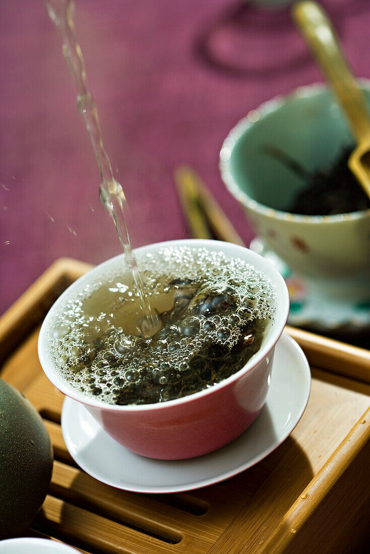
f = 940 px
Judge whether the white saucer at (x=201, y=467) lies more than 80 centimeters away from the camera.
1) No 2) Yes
1) No
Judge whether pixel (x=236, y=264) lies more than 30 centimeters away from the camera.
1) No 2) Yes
2) Yes
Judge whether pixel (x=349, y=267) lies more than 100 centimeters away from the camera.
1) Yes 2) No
2) No
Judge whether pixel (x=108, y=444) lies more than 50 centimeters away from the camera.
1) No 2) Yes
1) No
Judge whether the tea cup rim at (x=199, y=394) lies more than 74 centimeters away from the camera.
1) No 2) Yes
1) No
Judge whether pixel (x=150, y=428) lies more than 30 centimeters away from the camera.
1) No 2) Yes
2) Yes
